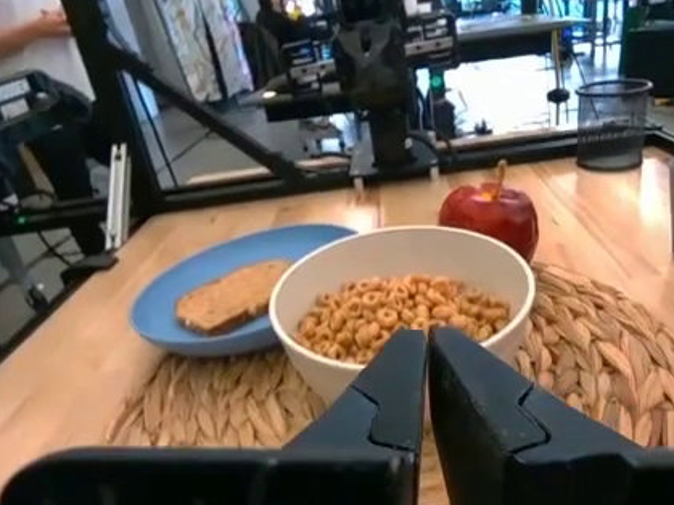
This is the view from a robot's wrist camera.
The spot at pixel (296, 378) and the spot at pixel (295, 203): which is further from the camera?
spot at pixel (295, 203)

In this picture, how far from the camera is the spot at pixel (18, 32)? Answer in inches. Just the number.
73.5

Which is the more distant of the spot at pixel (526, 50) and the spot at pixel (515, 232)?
spot at pixel (526, 50)

